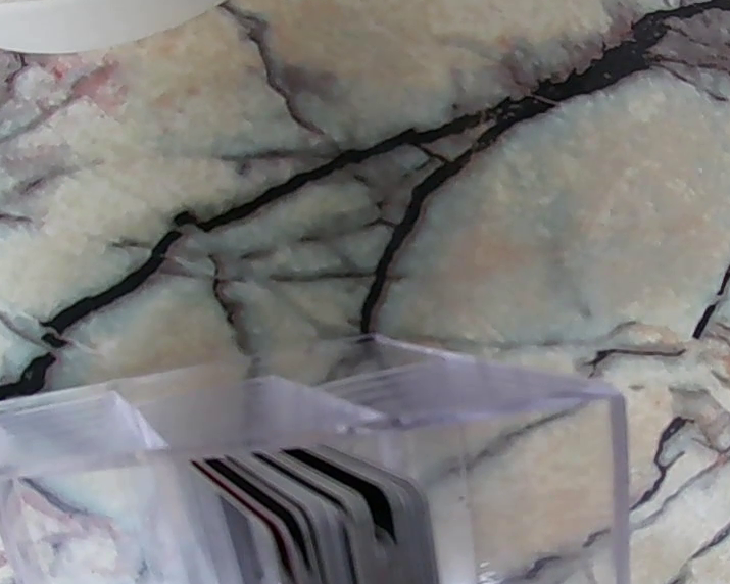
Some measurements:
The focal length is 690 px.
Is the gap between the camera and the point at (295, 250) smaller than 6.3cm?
no
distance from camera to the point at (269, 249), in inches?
5.8
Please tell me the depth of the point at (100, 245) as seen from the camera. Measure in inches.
5.5
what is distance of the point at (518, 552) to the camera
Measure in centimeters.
16.2
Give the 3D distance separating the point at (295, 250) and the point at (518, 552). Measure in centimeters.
9.3
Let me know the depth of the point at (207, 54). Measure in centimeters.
14.1
